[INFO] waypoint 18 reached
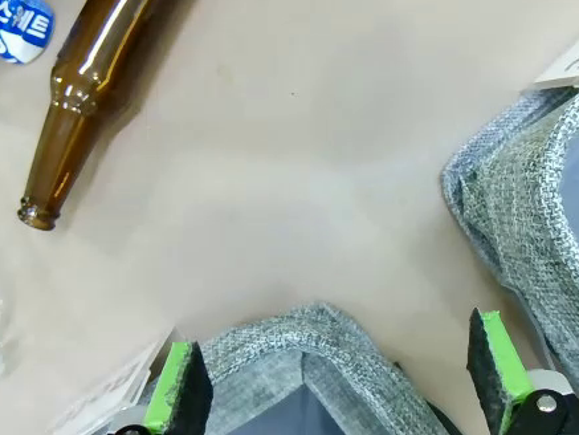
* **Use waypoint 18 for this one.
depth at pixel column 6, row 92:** 0.307 m
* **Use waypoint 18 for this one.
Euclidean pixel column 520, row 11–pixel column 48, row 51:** 0.315 m
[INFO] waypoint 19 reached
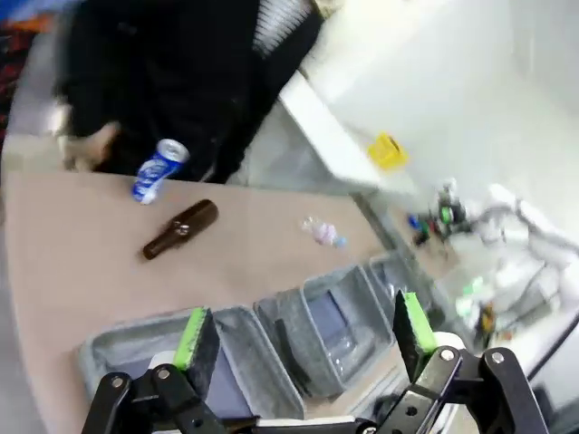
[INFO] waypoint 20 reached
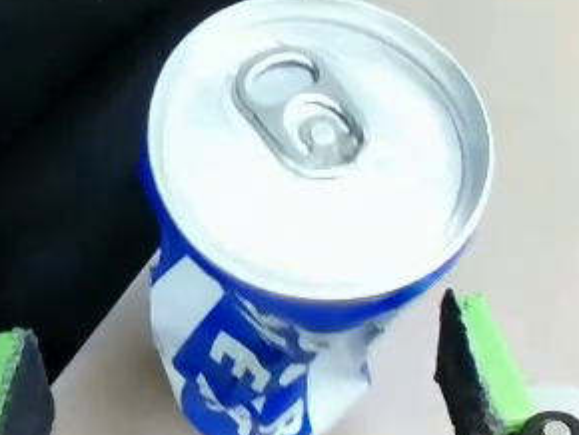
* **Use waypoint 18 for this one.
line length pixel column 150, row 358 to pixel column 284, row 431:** 0.086 m
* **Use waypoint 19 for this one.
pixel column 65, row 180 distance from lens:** 0.484 m
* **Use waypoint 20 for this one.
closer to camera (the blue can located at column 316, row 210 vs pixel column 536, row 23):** The blue can located at column 316, row 210
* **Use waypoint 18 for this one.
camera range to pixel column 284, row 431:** 0.244 m
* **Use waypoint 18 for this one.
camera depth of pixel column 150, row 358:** 0.260 m
